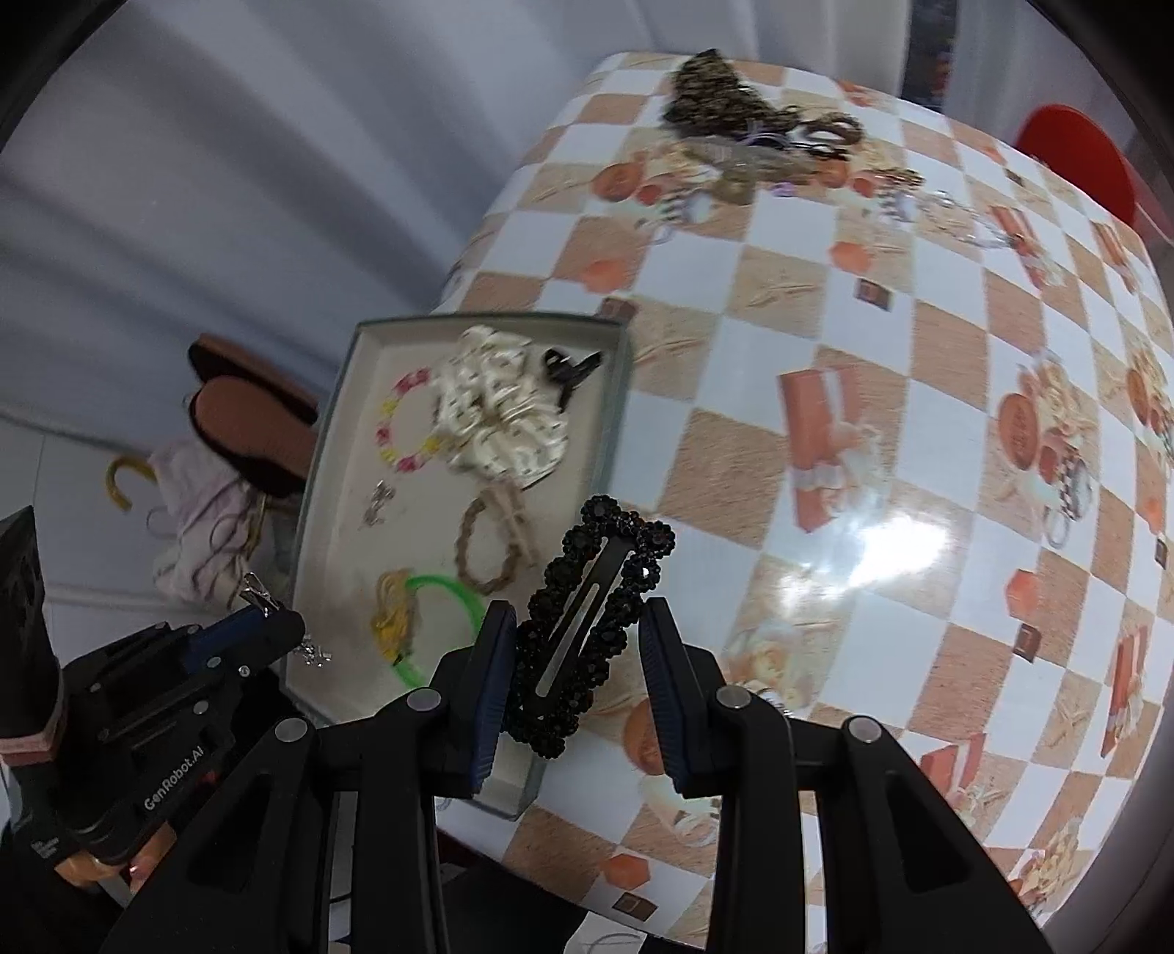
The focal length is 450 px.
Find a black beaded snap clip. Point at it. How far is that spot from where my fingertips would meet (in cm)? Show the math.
Where the fingertips would meet: at (578, 625), depth ≈ 12.9 cm
Black beaded snap clip: at (564, 664), depth ≈ 12.0 cm
Forward = object depth - fingertip depth = 12.0 - 12.9 = -0.9 cm
Right of the fingertips ≈ -0.4 cm
Down from the fingertips ≈ 0.9 cm
Distance = sqrt(forward^2 + right^2 + down^2) = sqrt((-0.9)^2 + (-0.4)^2 + 0.9^2) = 1.3 cm
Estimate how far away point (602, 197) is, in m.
0.299
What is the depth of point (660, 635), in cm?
9.9
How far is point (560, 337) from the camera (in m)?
0.269
